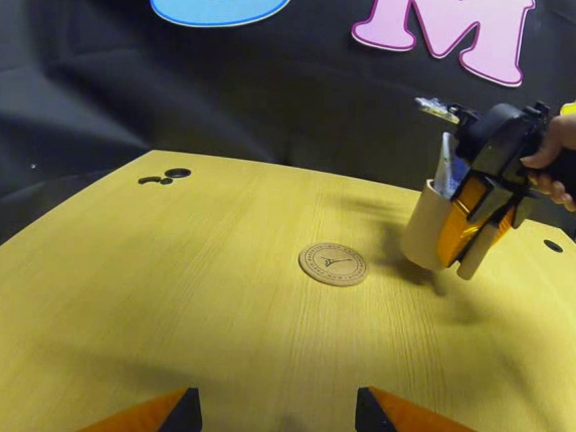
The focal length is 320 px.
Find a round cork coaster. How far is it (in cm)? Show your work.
Pixel: (333, 264)
Edges: (298, 255), (367, 272)
Span in pixels = √((367 − 298)² + (272 − 255)²) = 71 px
True span ≈ 9.0 cm
Distance = focal length × true span / span in pixels = 320 × 9.0 / 71 = 40.6 cm
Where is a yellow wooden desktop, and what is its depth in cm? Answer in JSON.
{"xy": [203, 326], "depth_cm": 29.0}
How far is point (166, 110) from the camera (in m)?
0.586
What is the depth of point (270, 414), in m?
0.219
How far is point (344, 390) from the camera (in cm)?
24.5
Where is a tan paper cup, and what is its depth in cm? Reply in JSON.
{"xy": [422, 225], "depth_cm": 33.2}
